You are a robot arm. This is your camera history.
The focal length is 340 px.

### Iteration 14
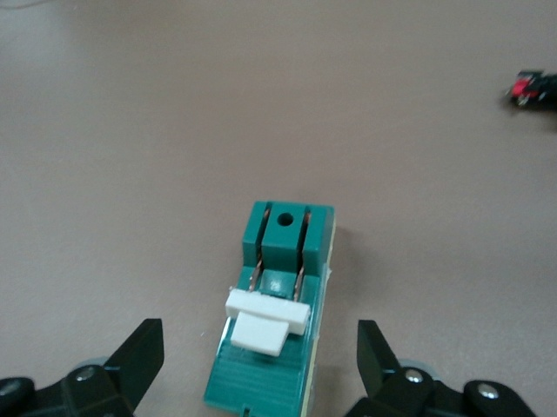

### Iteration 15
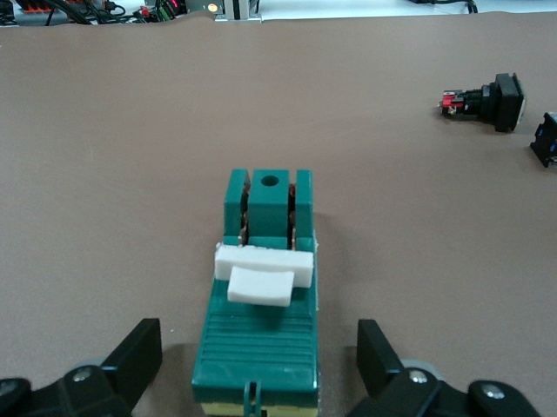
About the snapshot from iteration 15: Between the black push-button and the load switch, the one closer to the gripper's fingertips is the load switch.
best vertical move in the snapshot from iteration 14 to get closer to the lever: up
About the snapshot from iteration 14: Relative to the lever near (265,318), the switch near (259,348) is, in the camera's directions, 0.2 cm to the left, 1.1 cm down and 0.8 cm back.
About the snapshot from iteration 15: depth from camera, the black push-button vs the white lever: farther
